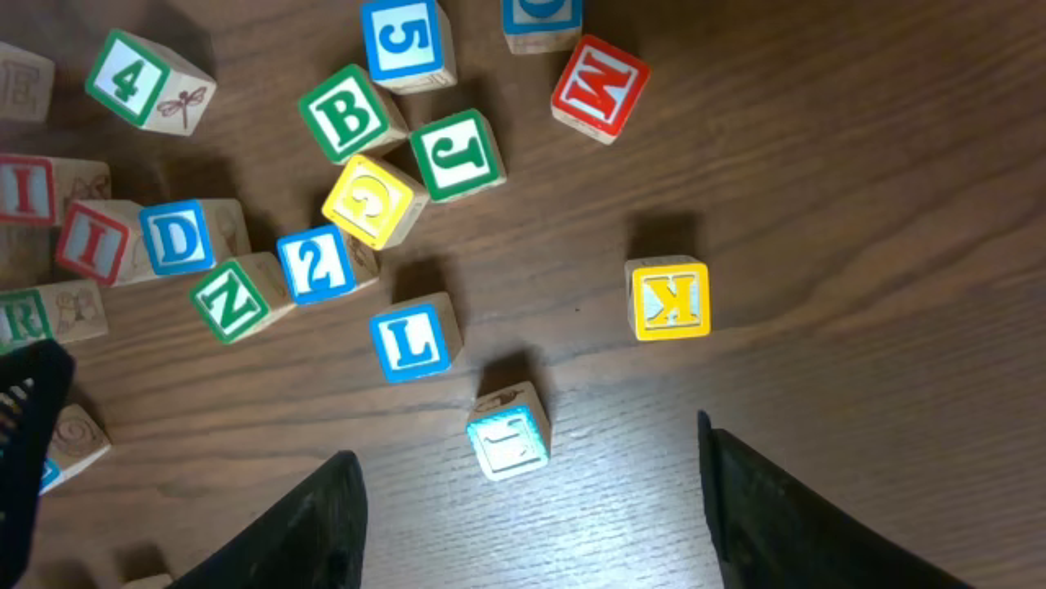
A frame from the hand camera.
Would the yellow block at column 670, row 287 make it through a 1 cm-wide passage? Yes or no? No.
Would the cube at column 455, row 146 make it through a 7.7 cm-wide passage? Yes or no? Yes.
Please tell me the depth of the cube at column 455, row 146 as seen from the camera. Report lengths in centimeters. 21.2 cm.
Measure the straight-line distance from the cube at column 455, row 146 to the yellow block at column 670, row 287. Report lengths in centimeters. 10.4 cm.
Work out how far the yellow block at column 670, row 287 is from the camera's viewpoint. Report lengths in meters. 0.214 m.
